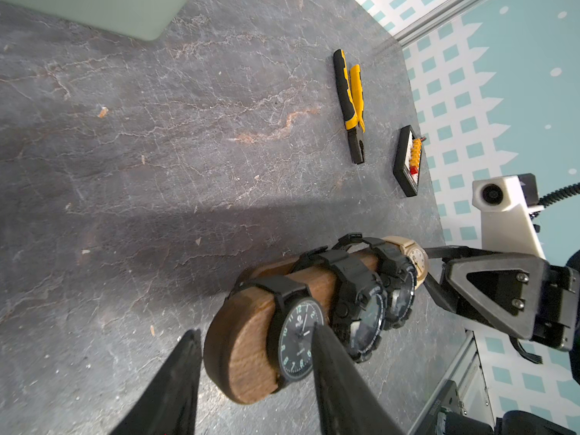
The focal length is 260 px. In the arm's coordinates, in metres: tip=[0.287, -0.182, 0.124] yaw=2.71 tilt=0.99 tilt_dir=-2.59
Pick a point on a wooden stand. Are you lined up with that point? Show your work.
Wooden stand: pixel (241, 371)
Going straight down, the gripper lands at: (206, 330)
Error right in the image ~ 0.012 m
Error up in the image ~ -0.015 m
Image right, in the arm's axes = (cos(yaw), sin(yaw)) = (cos(2.71), sin(2.71)) = (-0.908, 0.418)
Image up, in the arm's axes = (-sin(yaw), cos(yaw)) = (-0.418, -0.908)
Move = error right * image right + error up * image up = 0.012 * (-0.908, 0.418) + (-0.015) * (-0.418, -0.908) = (-0.005, 0.019) m
Goal = tip + move = (0.287, -0.182) + (-0.005, 0.019) = (0.282, -0.163) m
Distance to move = sqrt((-0.005)**2 + 0.019**2) = 0.01965 m
Lined up (within 0.02 m)? 0.01965 < 0.02, so yes
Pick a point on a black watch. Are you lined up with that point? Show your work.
Black watch: pixel (297, 315)
Going straight down, the gripper lands at: (206, 330)
Error right in the image ~ 0.039 m
Error up in the image ~ 0.006 m
Image right, in the arm's axes = (cos(yaw), sin(yaw)) = (cos(2.71), sin(2.71)) = (-0.908, 0.418)
Image up, in the arm's axes = (-sin(yaw), cos(yaw)) = (-0.418, -0.908)
Move = error right * image right + error up * image up = 0.039 * (-0.908, 0.418) + 0.006 * (-0.418, -0.908) = (-0.038, 0.011) m
Goal = tip + move = (0.287, -0.182) + (-0.038, 0.011) = (0.249, -0.171) m
Distance to move = sqrt((-0.038)**2 + 0.011**2) = 0.040 m
Lined up (within 0.02 m)? 0.040 >= 0.02, so no
